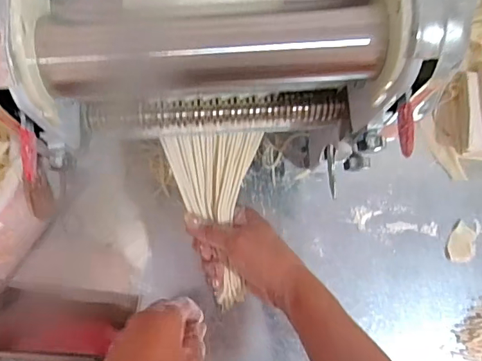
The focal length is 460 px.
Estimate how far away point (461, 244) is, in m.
0.630
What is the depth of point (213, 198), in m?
0.508
